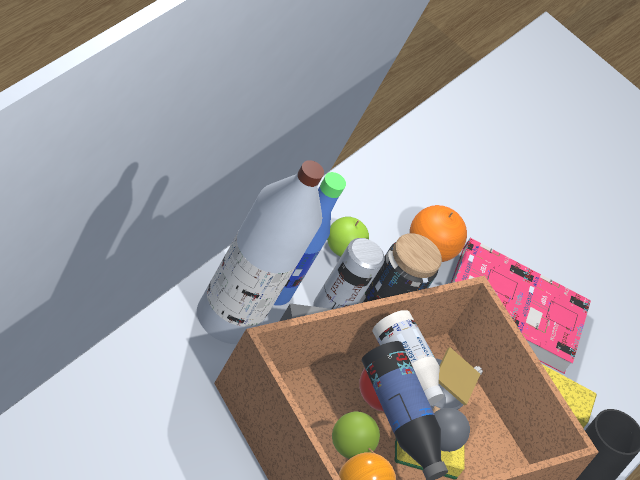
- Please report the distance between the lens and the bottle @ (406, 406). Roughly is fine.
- 2.8 meters
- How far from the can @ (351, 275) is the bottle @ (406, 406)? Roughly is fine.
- 0.2 meters
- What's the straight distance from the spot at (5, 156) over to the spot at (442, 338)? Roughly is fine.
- 0.7 meters
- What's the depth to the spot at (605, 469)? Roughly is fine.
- 3.0 meters
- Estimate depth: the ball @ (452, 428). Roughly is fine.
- 2.9 meters
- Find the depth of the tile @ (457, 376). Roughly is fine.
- 3.0 meters
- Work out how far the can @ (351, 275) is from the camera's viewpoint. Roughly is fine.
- 3.0 meters
